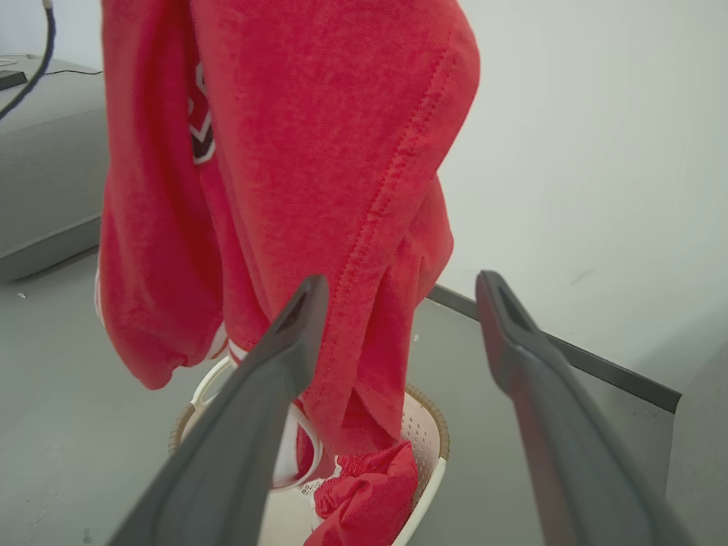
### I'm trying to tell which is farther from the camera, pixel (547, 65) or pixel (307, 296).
My answer is pixel (547, 65).

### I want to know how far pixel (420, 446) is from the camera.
Looks like 0.467 meters.

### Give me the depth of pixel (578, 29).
Close to 0.416 meters.

